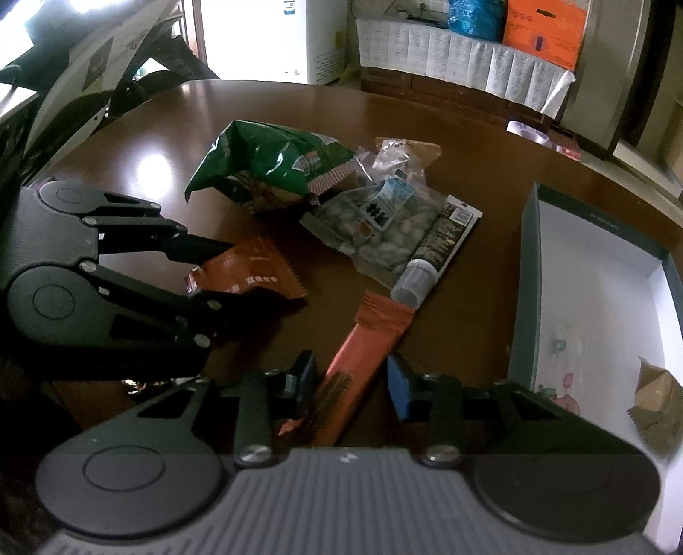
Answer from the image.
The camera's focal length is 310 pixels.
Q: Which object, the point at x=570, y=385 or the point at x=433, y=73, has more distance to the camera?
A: the point at x=433, y=73
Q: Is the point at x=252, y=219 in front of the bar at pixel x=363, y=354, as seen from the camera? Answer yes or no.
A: no
